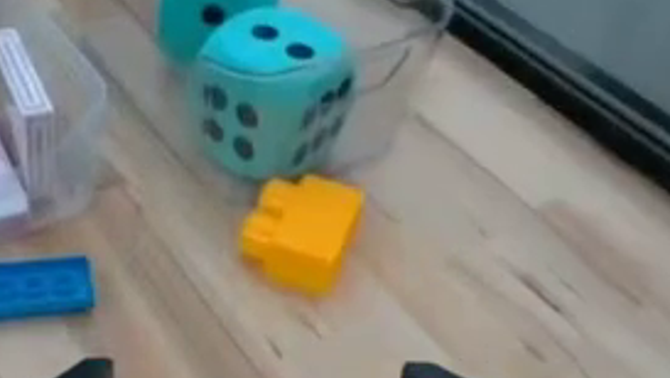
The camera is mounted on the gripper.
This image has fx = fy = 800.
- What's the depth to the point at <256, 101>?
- Roughly 48.5cm.
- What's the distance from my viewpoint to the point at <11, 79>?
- About 45.6cm from the camera.
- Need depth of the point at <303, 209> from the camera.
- It's 47.4cm away.
